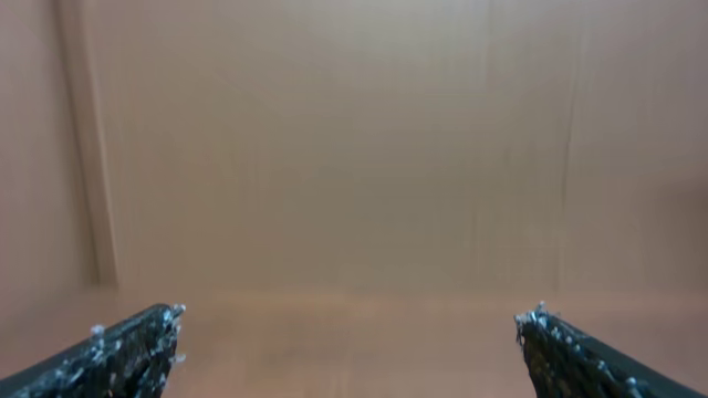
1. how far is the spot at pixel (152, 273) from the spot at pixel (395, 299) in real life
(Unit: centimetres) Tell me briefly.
Close to 46.1 centimetres.
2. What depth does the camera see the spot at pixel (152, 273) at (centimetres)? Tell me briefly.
Somewhere near 68.1 centimetres.
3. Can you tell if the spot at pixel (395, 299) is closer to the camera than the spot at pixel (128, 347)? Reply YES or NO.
NO.
